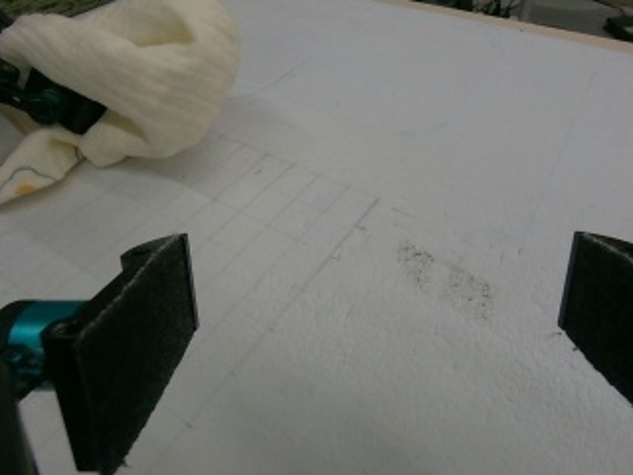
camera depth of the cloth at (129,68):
22.2 cm
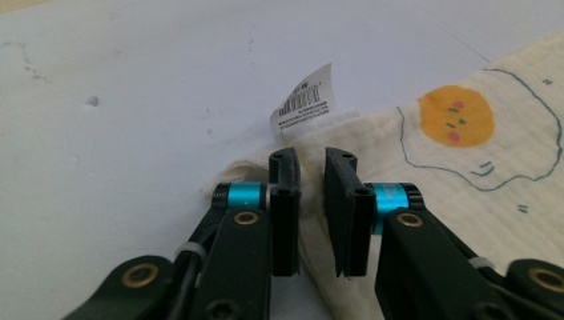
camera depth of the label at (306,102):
11.1 cm
